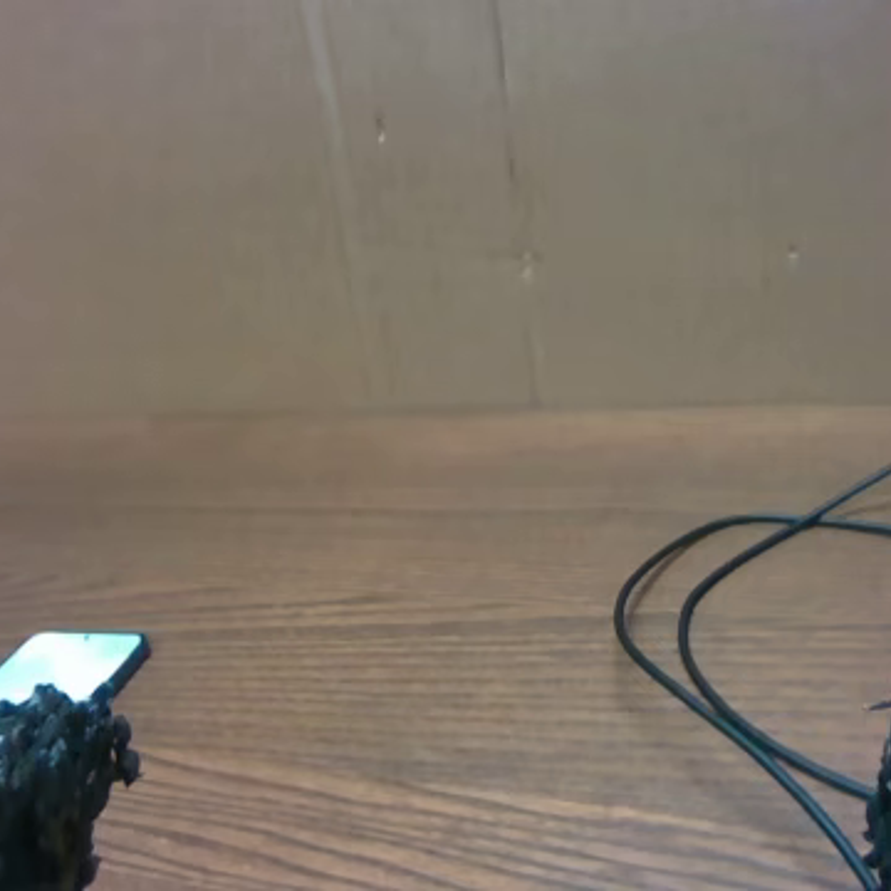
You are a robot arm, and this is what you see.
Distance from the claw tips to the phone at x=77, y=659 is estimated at 15.7 inches.
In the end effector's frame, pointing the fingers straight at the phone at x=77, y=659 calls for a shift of 8.8 inches to the left and 8.1 inches down.
